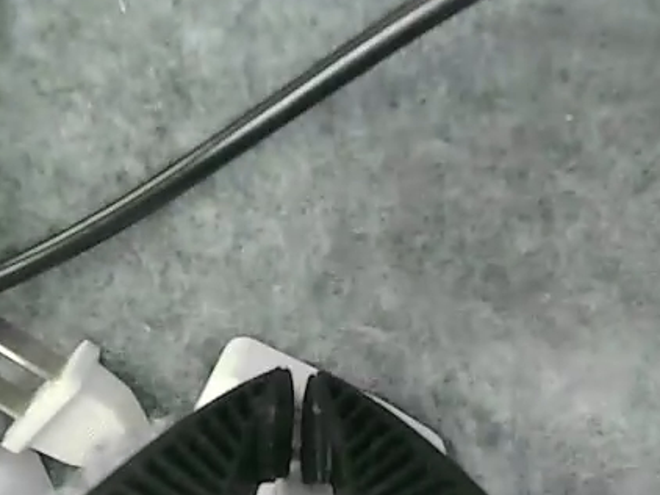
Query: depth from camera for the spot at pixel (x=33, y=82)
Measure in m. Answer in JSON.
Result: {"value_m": 0.113}
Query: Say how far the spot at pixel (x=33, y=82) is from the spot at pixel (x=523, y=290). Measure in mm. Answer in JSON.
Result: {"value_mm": 87}
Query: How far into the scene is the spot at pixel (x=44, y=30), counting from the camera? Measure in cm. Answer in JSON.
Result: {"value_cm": 11.0}
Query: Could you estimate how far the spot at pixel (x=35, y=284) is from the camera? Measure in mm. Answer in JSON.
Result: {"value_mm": 127}
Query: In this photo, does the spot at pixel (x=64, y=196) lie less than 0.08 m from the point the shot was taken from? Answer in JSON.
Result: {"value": false}
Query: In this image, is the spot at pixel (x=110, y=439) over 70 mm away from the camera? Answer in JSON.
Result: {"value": true}
